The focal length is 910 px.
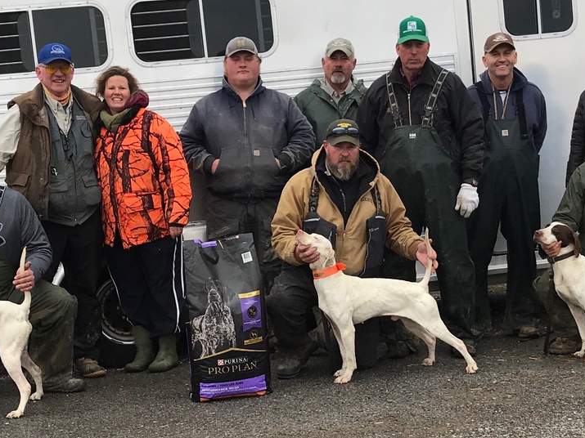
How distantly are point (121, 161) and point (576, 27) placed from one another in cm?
319

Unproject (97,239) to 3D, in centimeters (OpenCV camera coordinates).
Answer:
(-121, 12, 569)

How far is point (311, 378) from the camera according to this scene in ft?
17.4

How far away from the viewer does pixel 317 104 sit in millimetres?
6088

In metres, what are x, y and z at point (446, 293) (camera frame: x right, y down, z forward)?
(0.95, 0.46, 5.62)

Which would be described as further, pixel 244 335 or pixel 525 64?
pixel 525 64

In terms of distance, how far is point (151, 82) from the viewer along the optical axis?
6125mm

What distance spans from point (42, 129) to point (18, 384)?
5.05 ft

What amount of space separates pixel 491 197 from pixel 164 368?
2370mm

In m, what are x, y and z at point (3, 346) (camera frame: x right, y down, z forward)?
(-1.51, 0.67, 4.81)

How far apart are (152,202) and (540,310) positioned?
8.89ft

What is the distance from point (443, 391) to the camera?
482 cm

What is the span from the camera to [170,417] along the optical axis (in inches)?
186

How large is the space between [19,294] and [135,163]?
103cm

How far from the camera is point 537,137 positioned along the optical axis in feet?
19.6

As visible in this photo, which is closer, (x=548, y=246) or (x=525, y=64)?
(x=548, y=246)

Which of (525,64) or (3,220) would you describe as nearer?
(3,220)

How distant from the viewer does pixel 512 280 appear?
603cm

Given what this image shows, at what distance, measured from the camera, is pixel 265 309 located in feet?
16.7

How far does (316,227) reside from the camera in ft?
17.0

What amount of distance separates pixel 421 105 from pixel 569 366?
5.84ft
